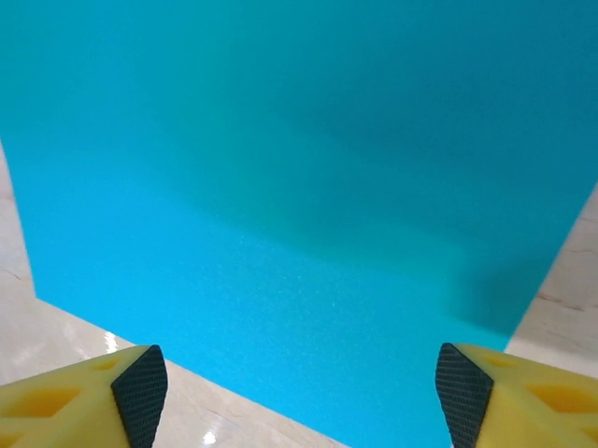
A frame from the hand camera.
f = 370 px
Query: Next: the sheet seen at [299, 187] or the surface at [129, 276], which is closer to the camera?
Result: The sheet seen at [299, 187].
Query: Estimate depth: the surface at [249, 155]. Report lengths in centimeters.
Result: 10.8 centimeters.
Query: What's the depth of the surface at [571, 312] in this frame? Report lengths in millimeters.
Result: 91 millimeters.
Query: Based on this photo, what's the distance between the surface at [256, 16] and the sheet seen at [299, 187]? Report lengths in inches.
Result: 1.8 inches.
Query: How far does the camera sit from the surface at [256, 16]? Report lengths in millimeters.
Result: 92 millimeters.
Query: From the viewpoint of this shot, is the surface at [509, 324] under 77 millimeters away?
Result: No.
